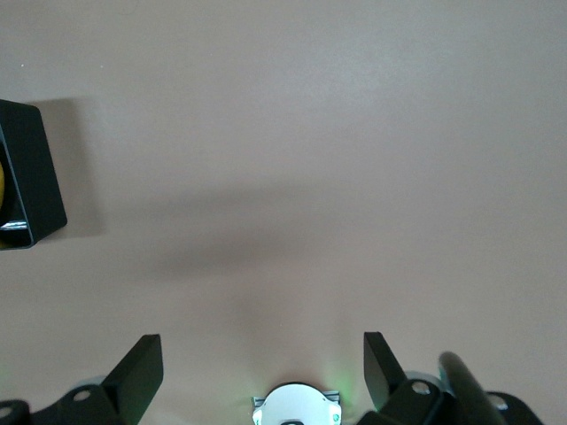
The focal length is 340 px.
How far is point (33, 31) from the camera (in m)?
0.568
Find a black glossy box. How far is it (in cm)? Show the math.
Location: (32, 212)
Edge pixels: (33, 106), (33, 244)
Size in pixels = 244 − 106 = 138 px
Real size ≈ 23.4 cm
Depth = focal length × real size / size in pixels = 340 × 23.4 / 138 = 57.7 cm
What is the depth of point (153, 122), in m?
0.596
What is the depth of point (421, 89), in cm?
56.2
